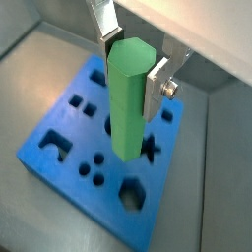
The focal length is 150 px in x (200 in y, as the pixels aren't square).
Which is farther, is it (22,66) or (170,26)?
(22,66)

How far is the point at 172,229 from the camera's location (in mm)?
268

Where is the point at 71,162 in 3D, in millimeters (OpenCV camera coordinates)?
(-84, 45, 249)

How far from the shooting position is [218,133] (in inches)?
13.24

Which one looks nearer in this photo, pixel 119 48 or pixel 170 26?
pixel 170 26

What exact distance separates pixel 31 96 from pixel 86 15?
22.3 centimetres

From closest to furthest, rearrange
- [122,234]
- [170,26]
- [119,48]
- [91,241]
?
[170,26], [119,48], [122,234], [91,241]

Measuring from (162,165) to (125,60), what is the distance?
18.7cm

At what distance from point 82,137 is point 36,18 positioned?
0.394 metres

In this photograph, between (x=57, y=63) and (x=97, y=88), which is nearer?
(x=97, y=88)

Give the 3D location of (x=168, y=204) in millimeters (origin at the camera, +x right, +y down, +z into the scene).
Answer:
(85, 110, 286)

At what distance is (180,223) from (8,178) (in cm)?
31.7

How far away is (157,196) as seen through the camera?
0.242 metres

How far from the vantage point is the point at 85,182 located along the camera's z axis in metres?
0.238

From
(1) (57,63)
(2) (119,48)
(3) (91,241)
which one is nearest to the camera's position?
(2) (119,48)

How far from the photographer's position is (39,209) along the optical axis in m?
0.260

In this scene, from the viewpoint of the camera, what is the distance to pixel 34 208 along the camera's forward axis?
26.0cm

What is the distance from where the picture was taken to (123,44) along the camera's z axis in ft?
0.403

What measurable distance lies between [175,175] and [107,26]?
0.263 metres

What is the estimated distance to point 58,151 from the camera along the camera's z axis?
0.256 m

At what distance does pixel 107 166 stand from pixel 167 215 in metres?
0.131

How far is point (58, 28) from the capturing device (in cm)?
48.4

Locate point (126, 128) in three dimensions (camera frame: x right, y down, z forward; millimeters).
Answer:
(3, 2, 141)
